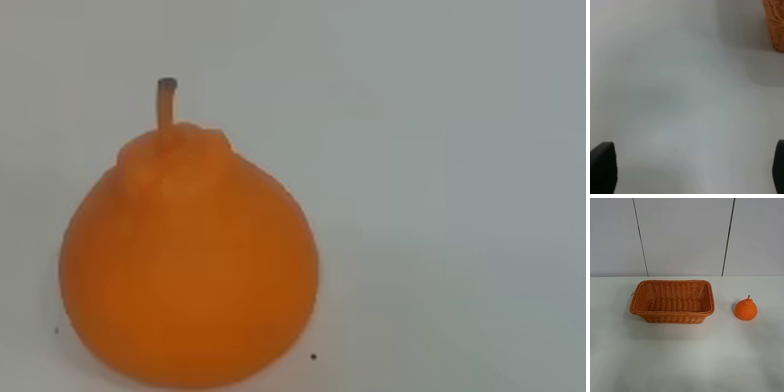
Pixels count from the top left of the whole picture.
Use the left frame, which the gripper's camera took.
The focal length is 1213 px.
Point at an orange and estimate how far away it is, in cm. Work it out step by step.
Location: (191, 264)
Opposite edges: (98, 182), (279, 359)
Span in pixels = sqrt((279 - 98)^2 + (359 - 182)^2) = 253 px
True span ≈ 9.2 cm
Distance from the camera = focal length * true span / span in pixels = 1213 * 9.2 / 253 = 44.1 cm
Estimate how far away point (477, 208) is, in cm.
54.1
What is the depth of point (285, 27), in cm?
63.4
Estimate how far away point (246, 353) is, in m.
0.452
